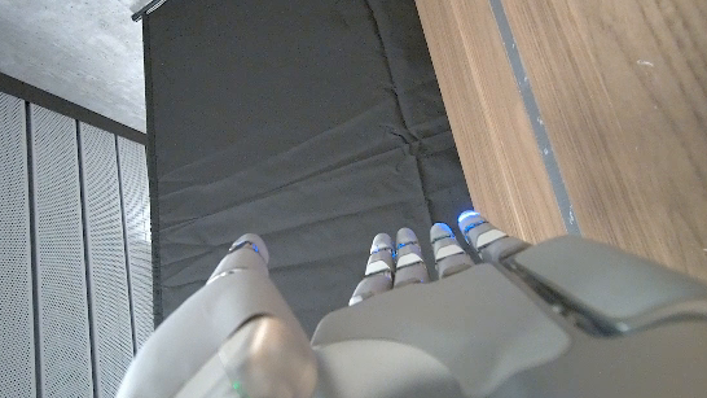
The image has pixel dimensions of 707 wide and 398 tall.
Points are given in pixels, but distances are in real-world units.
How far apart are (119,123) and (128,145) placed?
0.118m

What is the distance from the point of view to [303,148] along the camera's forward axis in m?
0.721

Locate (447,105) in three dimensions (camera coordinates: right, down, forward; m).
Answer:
(0.157, -0.145, 0.510)

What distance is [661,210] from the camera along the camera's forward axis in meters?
0.158

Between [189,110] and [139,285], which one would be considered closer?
[189,110]

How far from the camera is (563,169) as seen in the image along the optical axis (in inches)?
9.01

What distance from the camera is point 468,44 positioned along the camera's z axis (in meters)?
0.363

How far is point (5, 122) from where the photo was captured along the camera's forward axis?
3.438ft

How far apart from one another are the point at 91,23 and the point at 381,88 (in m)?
1.149

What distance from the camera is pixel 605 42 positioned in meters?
0.169

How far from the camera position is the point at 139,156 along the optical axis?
1.648 meters

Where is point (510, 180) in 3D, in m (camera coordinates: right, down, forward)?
(0.170, -0.018, 0.329)

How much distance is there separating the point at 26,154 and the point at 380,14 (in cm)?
148.3

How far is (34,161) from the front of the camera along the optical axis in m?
1.110

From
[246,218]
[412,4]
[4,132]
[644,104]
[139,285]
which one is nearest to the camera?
[644,104]

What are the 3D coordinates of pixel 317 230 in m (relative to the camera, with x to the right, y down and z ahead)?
(-0.089, 0.070, 0.691)

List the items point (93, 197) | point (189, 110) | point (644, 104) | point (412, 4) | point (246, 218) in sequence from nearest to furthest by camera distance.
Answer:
point (644, 104) < point (412, 4) < point (246, 218) < point (189, 110) < point (93, 197)

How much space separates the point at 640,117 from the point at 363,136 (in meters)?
0.539

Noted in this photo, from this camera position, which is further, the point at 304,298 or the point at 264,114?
the point at 264,114

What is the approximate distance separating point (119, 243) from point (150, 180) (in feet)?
2.753

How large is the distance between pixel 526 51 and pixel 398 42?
1.564 feet

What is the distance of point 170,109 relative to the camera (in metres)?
0.882
